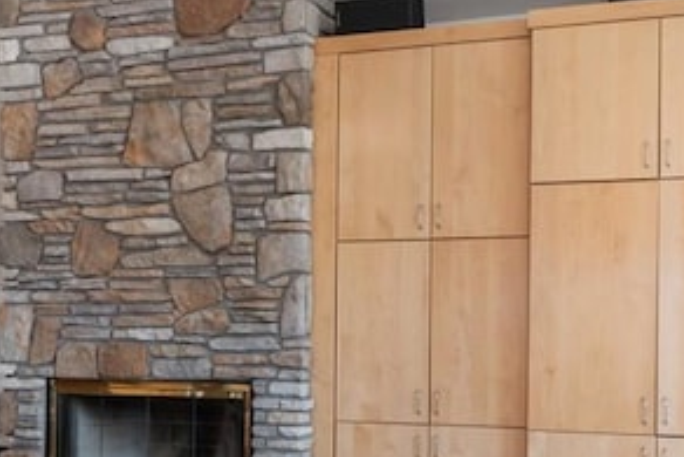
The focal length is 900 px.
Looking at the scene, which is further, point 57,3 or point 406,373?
point 57,3

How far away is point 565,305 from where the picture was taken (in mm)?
3608

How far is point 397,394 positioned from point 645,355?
110 cm

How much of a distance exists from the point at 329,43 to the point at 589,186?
1.38 m

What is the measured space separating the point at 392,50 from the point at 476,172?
26.8 inches

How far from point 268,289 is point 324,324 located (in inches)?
11.7

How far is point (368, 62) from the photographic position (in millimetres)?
4168

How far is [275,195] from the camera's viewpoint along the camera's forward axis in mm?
4136

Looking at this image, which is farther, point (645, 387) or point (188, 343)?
point (188, 343)

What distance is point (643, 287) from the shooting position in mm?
3498

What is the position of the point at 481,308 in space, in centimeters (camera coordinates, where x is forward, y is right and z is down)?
(385, 60, 34)

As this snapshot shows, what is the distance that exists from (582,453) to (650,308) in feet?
2.12

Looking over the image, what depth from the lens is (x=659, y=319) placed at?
11.3ft

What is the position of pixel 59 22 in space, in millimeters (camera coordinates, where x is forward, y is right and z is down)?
(4745, -1372, -997)

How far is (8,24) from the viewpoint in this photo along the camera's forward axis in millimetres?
4874

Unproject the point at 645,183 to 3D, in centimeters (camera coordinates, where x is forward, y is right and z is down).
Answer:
(354, 121, -18)

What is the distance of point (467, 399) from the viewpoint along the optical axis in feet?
12.6

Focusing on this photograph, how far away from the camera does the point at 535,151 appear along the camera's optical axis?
3728mm

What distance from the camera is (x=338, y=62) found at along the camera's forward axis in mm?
4217

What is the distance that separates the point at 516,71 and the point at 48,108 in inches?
92.2
